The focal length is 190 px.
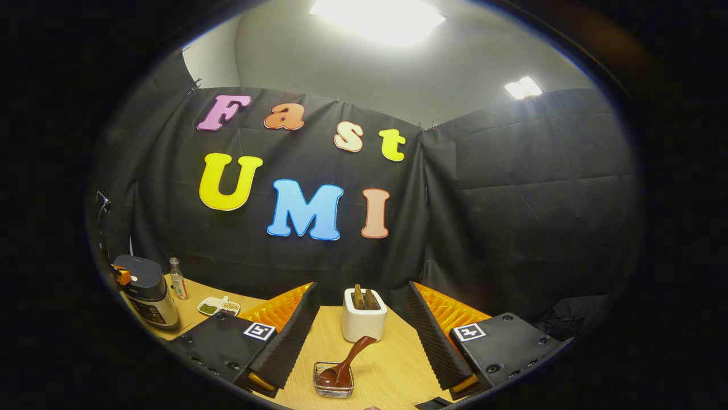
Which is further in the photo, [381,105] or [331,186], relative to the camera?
[381,105]

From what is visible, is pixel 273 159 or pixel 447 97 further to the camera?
pixel 447 97

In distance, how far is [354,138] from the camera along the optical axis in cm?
101.5

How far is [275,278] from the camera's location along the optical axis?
29.42 inches

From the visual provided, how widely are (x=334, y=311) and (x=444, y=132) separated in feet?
4.257

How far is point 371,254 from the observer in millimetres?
947

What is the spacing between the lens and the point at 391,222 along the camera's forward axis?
3.308 ft

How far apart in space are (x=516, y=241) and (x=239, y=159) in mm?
1351

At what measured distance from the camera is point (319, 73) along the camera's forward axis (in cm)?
124.6

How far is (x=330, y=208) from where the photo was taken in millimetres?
899

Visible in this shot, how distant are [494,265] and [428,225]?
474 mm

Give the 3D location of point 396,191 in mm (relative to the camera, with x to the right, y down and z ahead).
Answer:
(185, -110, 1048)

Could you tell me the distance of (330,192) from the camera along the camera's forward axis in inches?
35.83

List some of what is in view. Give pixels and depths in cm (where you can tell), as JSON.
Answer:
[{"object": "rice cooker", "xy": [145, 293]}, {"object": "wire chopstick holder", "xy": [334, 390]}, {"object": "wooden spoon", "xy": [348, 361]}, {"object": "white toaster", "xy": [364, 319], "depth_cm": 42.6}]

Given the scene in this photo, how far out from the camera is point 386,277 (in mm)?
959

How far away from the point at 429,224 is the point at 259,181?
95.2 centimetres

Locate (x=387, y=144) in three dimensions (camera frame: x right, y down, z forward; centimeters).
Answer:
(14.0, -45.6, 109.0)

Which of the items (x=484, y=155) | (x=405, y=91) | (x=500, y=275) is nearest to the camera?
(x=500, y=275)
